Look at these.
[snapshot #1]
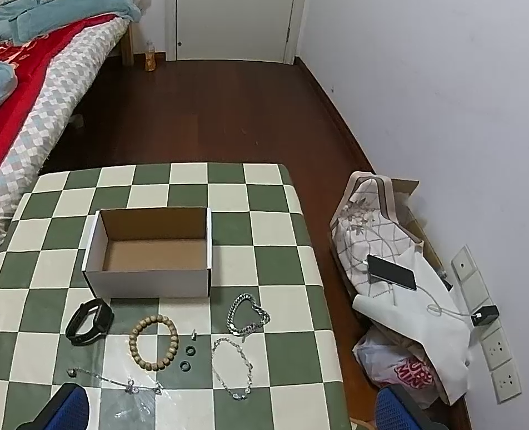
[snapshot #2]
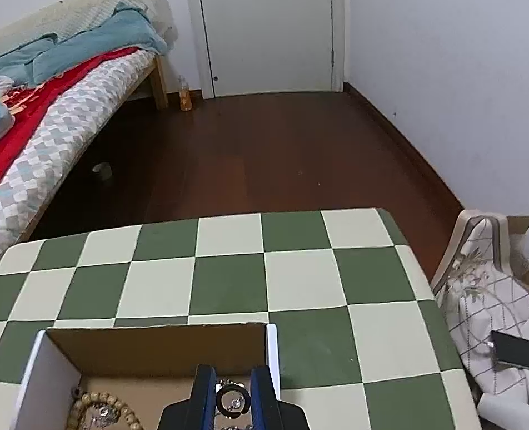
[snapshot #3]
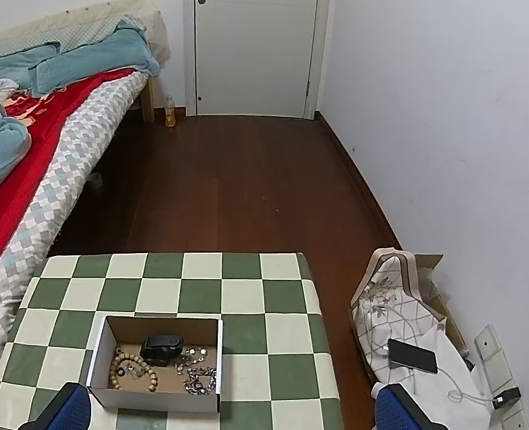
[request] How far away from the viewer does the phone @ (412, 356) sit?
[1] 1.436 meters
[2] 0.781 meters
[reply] 2
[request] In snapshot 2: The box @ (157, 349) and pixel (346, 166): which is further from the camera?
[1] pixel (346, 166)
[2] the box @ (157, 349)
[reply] 1
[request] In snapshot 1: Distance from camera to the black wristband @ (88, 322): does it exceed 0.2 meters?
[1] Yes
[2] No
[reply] 1
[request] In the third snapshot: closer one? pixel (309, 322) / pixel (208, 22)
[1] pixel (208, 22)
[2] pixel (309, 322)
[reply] 2
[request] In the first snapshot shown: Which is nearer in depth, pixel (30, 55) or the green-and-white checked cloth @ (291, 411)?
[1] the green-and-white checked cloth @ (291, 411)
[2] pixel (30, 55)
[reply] 1
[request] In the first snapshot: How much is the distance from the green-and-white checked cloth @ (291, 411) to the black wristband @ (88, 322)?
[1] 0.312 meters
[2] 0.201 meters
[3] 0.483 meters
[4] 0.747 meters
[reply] 1
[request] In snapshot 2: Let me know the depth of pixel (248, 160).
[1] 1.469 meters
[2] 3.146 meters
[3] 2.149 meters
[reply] 1
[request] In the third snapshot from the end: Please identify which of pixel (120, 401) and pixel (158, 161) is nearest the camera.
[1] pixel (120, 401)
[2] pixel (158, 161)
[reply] 1
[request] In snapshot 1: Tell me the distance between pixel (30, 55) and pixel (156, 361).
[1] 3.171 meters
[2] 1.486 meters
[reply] 2
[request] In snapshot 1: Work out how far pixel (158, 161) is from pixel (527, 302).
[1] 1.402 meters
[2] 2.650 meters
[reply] 1
